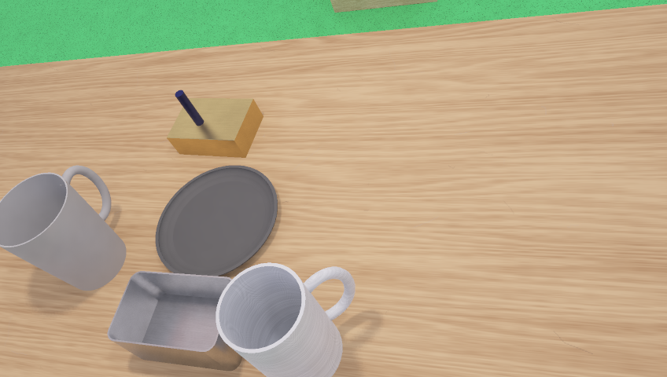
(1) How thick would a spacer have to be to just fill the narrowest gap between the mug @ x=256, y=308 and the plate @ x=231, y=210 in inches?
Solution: 3
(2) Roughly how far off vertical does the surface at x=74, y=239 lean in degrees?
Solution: 4
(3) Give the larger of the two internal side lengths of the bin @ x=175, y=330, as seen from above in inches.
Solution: 5
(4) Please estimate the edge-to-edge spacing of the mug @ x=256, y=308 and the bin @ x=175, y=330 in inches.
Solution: 1
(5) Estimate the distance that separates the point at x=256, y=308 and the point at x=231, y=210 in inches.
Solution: 7
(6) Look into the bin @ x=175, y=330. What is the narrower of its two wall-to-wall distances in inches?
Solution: 3
